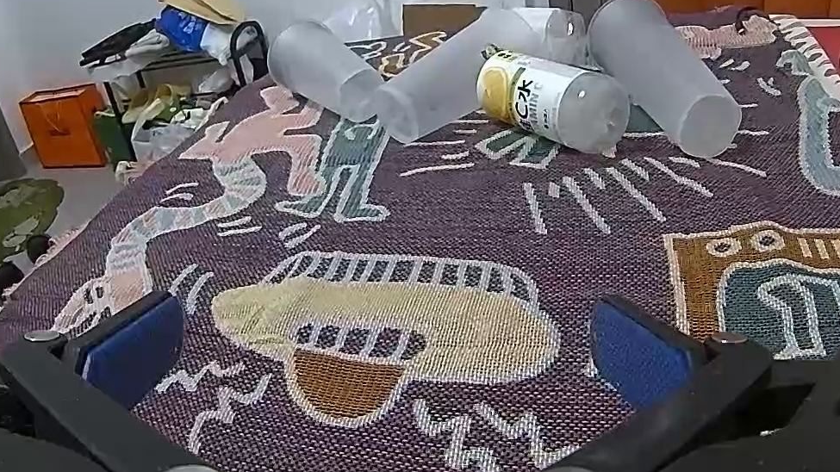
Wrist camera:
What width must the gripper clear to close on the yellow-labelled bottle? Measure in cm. about 6.0 cm
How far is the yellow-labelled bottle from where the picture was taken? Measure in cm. about 47.9 cm
